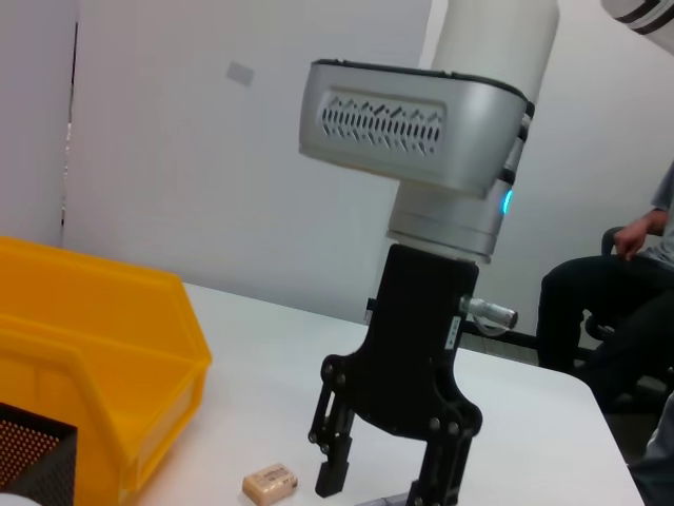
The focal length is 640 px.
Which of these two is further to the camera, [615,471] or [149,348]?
[615,471]

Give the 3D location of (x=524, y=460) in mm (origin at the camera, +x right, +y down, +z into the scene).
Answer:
(167, 175, 553)

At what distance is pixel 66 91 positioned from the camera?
779mm

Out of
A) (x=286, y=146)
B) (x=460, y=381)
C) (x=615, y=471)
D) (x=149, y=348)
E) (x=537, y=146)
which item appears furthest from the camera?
(x=537, y=146)

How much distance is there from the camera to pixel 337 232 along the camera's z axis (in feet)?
2.620

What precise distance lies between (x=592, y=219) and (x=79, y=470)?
2648 millimetres

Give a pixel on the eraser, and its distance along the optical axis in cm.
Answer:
[271,482], 44.0 cm

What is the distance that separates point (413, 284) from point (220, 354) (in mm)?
369

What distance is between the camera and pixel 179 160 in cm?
79.6

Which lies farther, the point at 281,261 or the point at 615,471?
the point at 281,261

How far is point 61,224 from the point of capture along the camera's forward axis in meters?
0.836

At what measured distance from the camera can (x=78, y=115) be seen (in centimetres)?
79.5

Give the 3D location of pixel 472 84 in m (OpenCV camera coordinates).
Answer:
(0.058, -0.070, 0.264)

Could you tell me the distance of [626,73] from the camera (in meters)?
2.507

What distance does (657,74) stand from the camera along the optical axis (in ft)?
8.189

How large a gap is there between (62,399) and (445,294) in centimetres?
22.1

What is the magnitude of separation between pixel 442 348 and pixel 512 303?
2677 mm

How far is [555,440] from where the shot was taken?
1.953 ft
